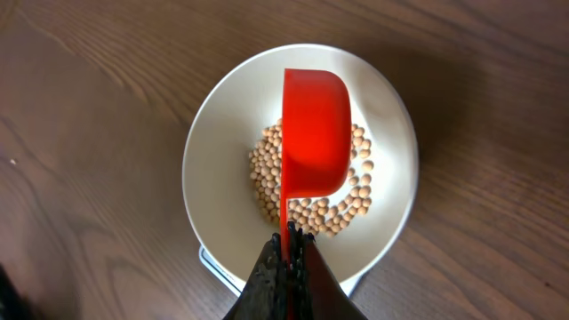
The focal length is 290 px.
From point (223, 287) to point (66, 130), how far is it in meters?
0.381

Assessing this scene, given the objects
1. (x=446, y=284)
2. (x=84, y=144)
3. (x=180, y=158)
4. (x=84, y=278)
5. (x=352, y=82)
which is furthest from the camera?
(x=84, y=144)

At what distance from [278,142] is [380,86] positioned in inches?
4.18

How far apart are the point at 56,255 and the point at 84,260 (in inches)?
2.70

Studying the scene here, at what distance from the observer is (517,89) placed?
228mm

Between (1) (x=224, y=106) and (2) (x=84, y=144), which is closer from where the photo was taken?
(1) (x=224, y=106)

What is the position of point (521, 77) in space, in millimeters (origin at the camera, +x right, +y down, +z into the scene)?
(192, -65, 229)

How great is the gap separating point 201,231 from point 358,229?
0.117 meters

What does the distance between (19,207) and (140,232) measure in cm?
30.1

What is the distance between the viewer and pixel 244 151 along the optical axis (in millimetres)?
263

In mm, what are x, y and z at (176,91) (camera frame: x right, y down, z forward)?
(-139, -89, 380)

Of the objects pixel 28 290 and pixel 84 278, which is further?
pixel 28 290

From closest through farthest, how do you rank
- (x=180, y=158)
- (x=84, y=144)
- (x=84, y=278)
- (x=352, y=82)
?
(x=352, y=82) < (x=180, y=158) < (x=84, y=278) < (x=84, y=144)

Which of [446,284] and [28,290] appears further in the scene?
[28,290]

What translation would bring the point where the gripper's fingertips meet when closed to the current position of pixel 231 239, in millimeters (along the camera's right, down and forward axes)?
(-38, 28, 127)

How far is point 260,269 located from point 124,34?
489 millimetres

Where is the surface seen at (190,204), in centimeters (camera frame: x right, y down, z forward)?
(-6.9, 3.5, 21.9)

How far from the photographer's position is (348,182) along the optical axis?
23.0cm

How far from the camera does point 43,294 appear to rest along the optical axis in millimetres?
439

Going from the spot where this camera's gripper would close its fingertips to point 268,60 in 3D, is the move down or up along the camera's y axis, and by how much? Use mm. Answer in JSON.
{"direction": "up", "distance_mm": 108}

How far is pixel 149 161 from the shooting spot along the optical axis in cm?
38.4

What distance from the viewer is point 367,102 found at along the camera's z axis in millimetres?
201

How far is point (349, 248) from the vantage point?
20.1cm

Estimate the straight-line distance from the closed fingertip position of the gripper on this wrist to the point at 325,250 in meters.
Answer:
0.136

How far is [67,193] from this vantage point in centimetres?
44.8

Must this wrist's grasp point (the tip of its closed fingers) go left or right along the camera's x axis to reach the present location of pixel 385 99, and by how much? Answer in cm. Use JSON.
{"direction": "right", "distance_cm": 6.4}

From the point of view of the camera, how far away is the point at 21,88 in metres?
0.550
